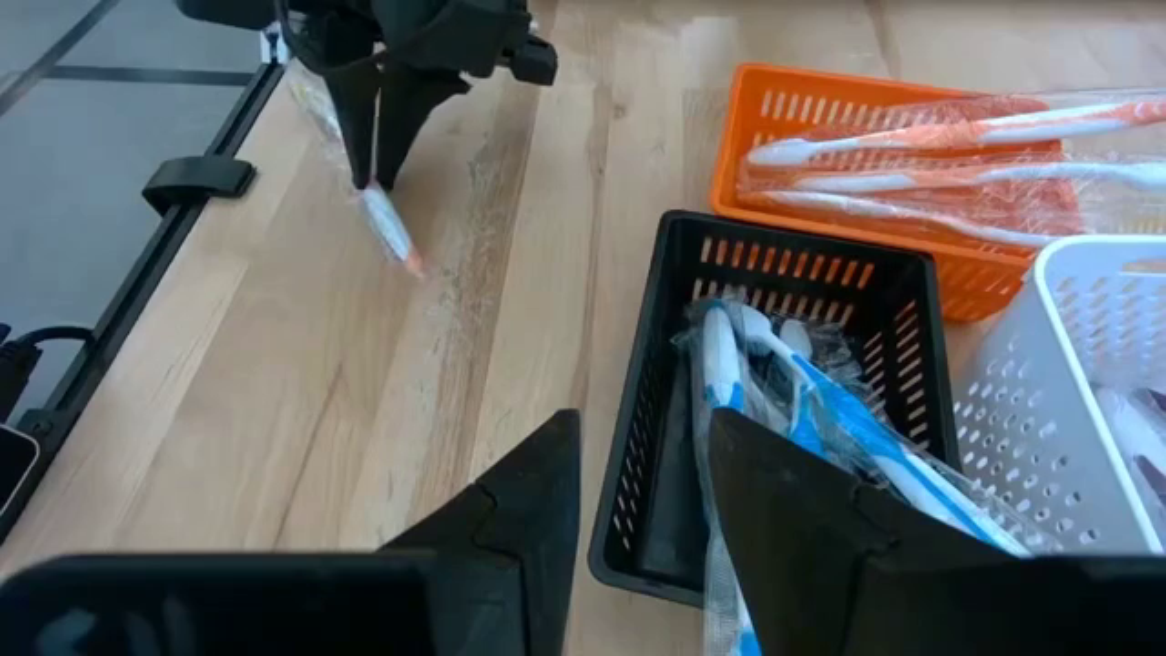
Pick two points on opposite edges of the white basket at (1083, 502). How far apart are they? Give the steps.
Real size ≈ 9.7 cm
Opposite edges: (1056, 536), (1062, 239)
Size in pixels = √((1062 - 1056)² + (536 - 239)²) = 297 px
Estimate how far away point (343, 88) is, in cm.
27.2
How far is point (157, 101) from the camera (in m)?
1.74
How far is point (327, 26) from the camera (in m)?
0.27
